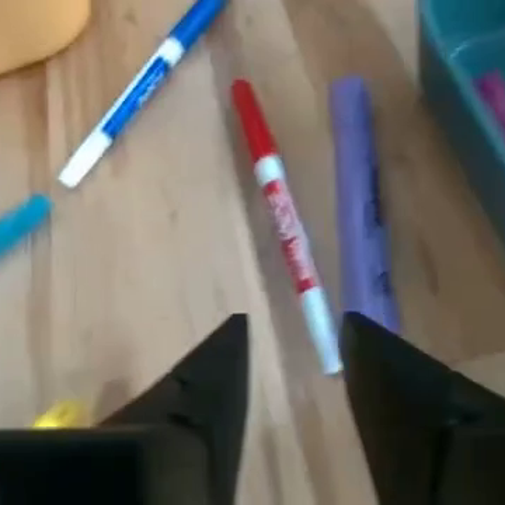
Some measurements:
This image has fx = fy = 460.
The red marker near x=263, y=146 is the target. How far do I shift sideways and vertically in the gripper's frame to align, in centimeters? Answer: 0.8 cm to the left; 3.0 cm up
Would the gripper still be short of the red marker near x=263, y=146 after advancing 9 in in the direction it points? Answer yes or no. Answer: no
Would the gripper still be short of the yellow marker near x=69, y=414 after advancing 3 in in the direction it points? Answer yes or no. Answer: no
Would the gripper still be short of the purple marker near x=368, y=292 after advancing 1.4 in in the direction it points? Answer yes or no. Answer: yes
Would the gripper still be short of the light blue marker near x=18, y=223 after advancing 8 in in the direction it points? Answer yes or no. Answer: no
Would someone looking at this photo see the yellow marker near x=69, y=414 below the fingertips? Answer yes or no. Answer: yes
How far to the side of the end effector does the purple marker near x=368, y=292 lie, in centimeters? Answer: 2.8 cm to the right
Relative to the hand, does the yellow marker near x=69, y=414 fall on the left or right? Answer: left
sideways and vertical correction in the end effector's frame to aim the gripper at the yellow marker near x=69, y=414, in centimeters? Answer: 8.1 cm to the left; 6.2 cm down
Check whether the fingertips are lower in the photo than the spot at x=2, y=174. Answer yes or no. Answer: yes
